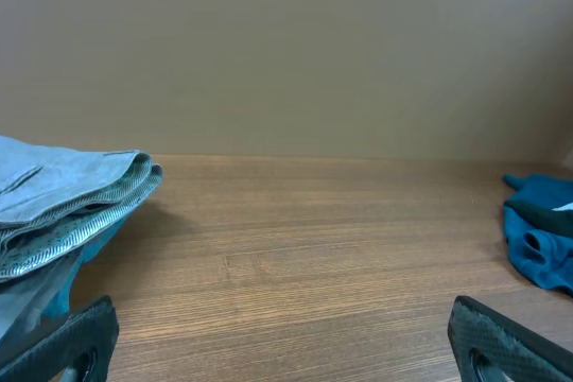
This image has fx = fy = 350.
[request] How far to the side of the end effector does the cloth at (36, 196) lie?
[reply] Left 21.1 cm.
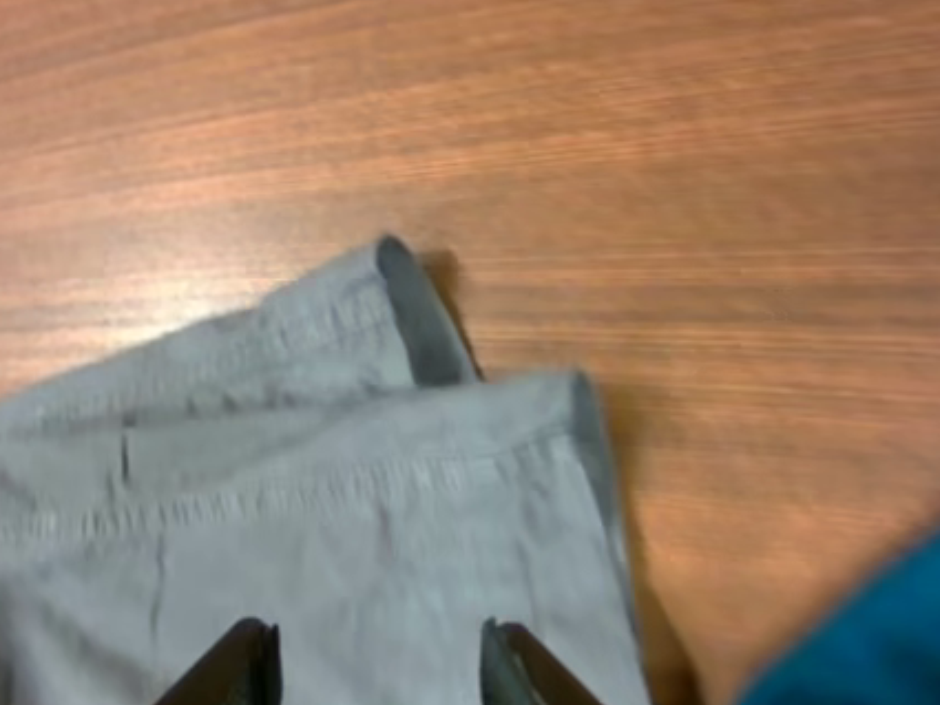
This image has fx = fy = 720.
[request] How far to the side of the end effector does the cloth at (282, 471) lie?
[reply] Left 3.8 cm.
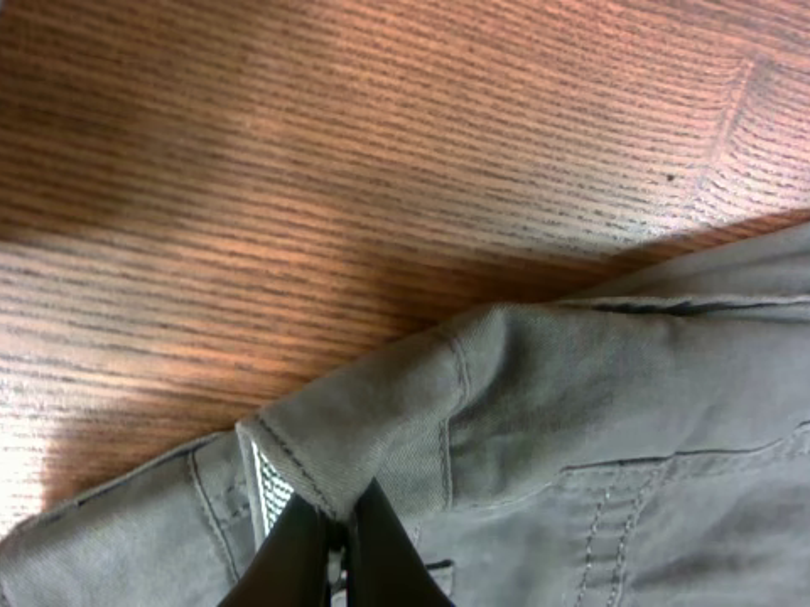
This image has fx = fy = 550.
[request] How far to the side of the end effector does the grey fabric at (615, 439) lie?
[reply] Right 6.8 cm.
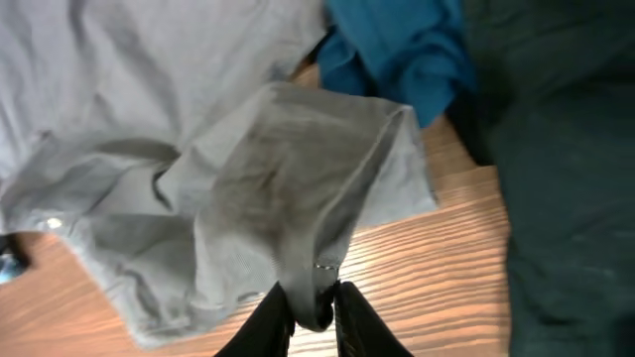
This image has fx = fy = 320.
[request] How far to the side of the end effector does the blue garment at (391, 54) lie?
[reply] Right 5.2 cm.
